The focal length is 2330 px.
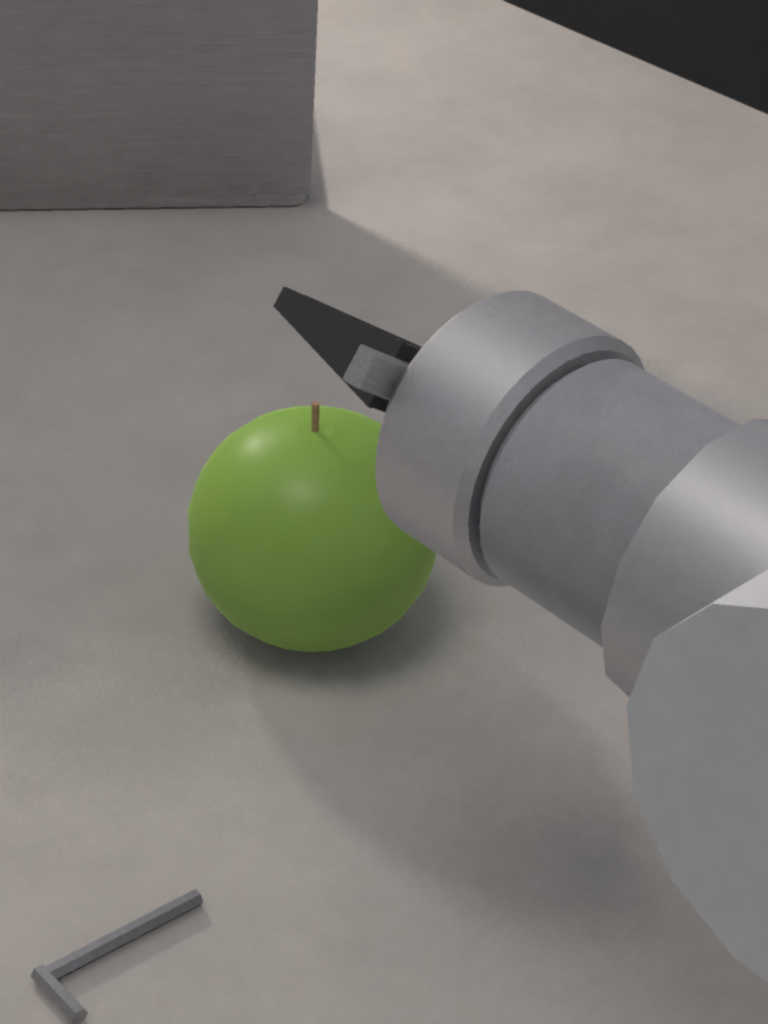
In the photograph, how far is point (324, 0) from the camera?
1.24 m

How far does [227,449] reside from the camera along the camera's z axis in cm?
75.3

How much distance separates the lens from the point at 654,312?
974mm

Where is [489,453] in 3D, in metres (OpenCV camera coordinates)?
(0.025, -0.014, 0.545)

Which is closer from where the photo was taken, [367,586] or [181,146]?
[367,586]

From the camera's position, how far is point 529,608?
801mm

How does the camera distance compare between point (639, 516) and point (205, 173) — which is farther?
point (205, 173)

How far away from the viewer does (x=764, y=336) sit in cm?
96.0

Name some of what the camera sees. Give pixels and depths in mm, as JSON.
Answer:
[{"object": "hex key", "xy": [103, 948], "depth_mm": 656}]

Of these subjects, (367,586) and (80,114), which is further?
(80,114)

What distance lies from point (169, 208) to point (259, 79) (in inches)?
3.29

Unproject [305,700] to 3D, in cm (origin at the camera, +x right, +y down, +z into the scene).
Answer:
(-2.5, 6.1, 75.6)

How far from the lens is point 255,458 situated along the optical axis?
2.432 ft

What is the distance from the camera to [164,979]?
652mm

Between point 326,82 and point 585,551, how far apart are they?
26.39 inches

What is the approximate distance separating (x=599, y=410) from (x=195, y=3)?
469 millimetres

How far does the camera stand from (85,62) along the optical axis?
96.9 cm

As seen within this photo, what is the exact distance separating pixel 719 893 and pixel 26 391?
1.565 feet
